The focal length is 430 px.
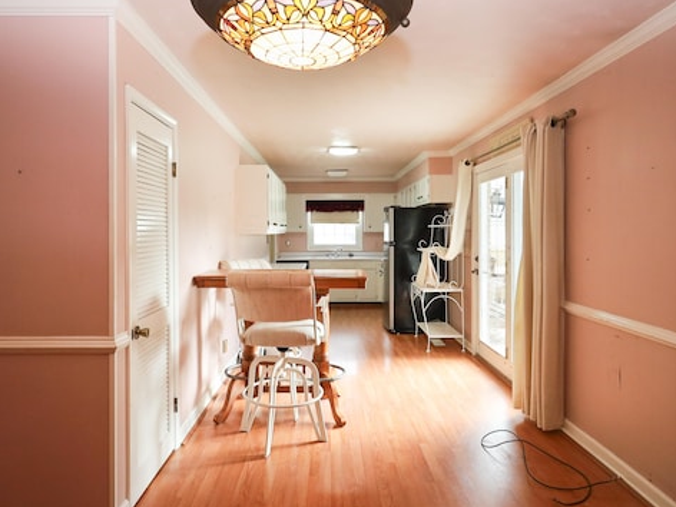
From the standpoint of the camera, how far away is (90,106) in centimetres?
181

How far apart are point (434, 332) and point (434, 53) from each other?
11.7 feet

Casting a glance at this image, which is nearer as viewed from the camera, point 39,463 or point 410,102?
point 39,463

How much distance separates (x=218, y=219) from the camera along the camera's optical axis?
3774 mm

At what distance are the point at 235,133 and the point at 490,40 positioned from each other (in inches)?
108

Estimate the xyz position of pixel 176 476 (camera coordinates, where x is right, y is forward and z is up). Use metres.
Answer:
(-0.90, 2.36, -1.23)

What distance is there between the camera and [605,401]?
8.50 ft

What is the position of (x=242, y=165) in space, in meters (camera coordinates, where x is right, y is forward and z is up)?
(-1.06, 4.66, 0.97)

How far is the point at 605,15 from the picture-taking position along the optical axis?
206 centimetres

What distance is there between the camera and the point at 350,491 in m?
2.26

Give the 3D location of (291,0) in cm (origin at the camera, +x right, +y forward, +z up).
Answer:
(-12, 103, 62)

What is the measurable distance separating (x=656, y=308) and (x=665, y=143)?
31.3 inches

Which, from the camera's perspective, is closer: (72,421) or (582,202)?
(72,421)

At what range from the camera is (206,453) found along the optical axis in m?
2.62

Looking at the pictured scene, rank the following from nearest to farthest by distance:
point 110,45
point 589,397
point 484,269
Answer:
point 110,45, point 589,397, point 484,269

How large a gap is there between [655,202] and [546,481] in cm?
156

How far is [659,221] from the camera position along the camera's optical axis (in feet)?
7.04

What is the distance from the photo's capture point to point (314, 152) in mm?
5623

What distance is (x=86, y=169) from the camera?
182cm

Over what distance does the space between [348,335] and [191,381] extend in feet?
9.89

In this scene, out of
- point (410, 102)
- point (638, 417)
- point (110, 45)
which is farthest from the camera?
point (410, 102)

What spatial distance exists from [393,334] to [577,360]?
3.11m
